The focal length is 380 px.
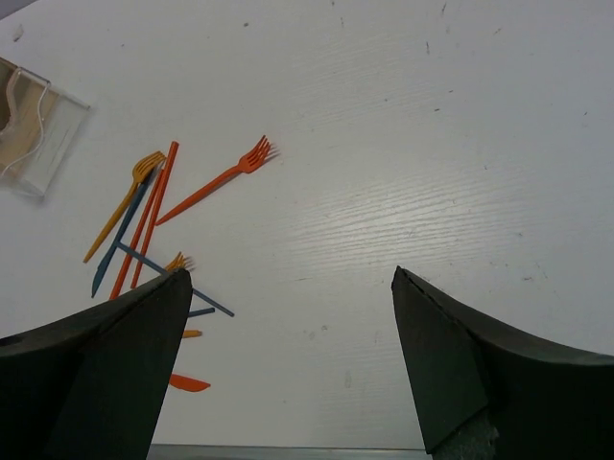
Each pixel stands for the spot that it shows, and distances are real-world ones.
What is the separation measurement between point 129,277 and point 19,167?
0.974ft

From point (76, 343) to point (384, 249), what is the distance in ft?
0.988

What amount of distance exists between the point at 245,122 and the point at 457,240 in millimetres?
268

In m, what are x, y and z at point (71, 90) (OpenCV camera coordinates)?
(-0.359, -0.221, 0.565)

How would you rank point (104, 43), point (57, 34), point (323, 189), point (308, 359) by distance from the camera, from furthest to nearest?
point (57, 34)
point (104, 43)
point (323, 189)
point (308, 359)

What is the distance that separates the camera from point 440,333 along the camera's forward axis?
98 millimetres

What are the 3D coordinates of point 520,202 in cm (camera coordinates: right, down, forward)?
(18.2, -2.8, 31.8)

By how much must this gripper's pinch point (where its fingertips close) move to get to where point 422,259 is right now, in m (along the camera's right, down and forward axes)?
(0.110, 0.005, 0.189)

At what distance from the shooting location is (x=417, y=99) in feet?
1.201

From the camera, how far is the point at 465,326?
88 mm

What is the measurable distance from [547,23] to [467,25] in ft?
0.221

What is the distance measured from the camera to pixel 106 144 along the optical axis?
51.6cm

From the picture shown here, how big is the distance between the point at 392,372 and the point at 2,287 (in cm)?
56.7

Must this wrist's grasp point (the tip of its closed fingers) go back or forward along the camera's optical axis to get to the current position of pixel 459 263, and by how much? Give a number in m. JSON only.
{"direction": "forward", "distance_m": 0.178}

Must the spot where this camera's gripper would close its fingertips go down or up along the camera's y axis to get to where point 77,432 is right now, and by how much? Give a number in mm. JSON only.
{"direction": "down", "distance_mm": 24}

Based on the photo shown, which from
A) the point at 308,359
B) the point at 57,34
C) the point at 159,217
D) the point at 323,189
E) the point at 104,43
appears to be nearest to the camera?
the point at 308,359

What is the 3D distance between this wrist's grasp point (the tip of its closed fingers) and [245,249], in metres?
0.265

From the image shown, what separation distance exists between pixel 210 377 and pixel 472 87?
39.0 cm

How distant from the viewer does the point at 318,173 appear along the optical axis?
391mm

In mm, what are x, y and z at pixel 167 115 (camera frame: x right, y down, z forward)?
(-181, -156, 483)

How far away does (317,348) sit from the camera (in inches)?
14.19

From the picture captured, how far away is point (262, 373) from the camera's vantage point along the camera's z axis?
0.376 meters

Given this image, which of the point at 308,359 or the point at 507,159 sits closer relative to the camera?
the point at 507,159

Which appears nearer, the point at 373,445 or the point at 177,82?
the point at 373,445

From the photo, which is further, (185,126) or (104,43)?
(104,43)

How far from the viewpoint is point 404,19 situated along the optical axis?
15.23 inches

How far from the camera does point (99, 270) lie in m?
0.480
